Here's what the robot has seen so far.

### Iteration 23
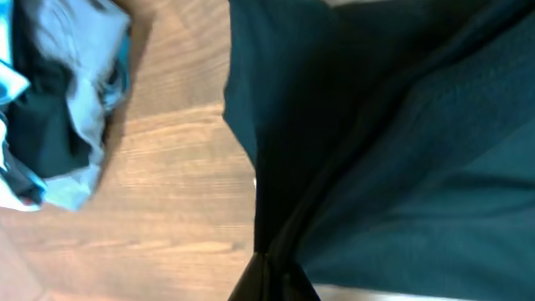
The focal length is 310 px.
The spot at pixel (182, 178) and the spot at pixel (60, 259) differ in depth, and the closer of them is the spot at pixel (182, 178).
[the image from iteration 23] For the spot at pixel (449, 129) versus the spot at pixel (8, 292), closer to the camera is the spot at pixel (449, 129).

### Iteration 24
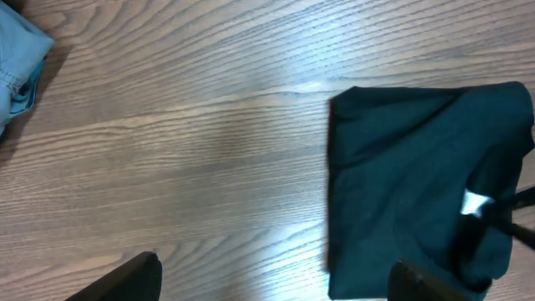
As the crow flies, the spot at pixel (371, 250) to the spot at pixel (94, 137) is 36 centimeters.
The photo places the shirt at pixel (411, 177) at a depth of 36 centimeters.
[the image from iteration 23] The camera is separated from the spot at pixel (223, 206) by 35 centimeters.

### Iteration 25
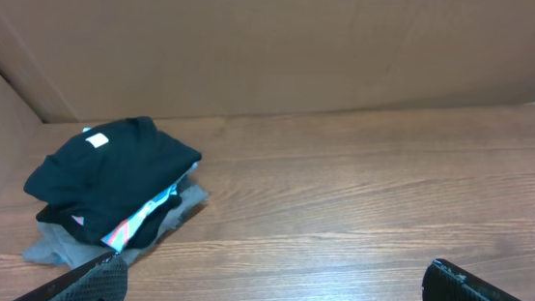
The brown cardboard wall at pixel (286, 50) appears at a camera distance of 71 centimeters.
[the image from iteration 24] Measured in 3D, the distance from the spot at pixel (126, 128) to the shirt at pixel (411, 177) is 34 centimeters.
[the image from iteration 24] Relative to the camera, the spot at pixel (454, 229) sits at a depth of 37 centimeters.
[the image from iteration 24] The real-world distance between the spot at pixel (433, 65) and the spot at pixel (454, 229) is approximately 20 centimeters.
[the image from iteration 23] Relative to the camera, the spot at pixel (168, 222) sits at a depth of 39 centimeters.
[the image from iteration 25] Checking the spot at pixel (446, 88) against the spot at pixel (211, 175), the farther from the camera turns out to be the spot at pixel (446, 88).
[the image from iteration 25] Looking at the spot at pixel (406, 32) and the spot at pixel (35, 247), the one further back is the spot at pixel (406, 32).
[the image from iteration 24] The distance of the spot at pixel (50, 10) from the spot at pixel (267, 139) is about 27 centimeters.
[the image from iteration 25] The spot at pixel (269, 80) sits 78 centimeters from the camera.
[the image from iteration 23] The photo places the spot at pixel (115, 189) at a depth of 40 centimeters.
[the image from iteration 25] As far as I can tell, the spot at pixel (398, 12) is 65 centimeters from the camera.
